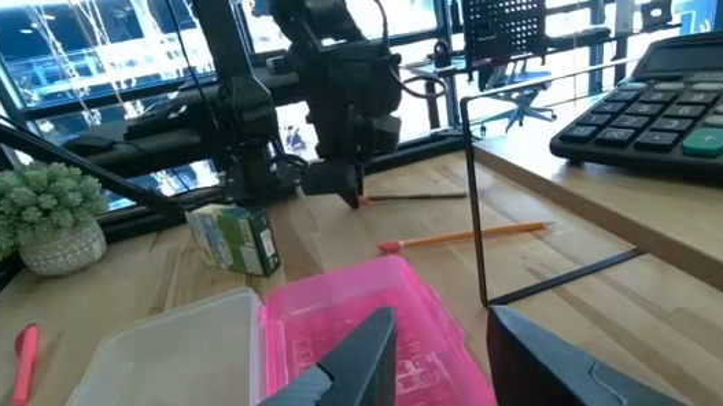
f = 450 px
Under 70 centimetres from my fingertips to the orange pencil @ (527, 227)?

Yep.

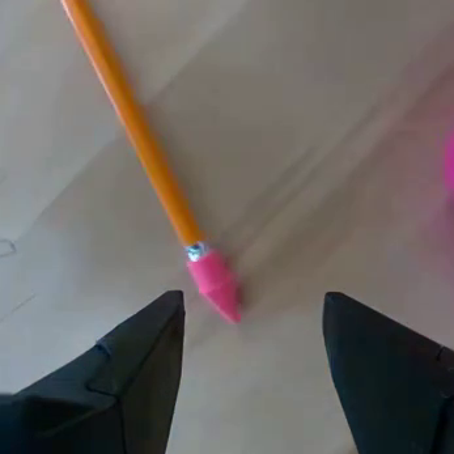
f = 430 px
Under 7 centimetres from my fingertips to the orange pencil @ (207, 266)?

Yep.

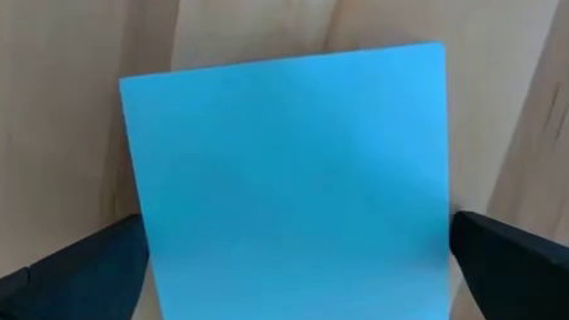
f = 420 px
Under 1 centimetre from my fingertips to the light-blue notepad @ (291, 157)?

Nope.

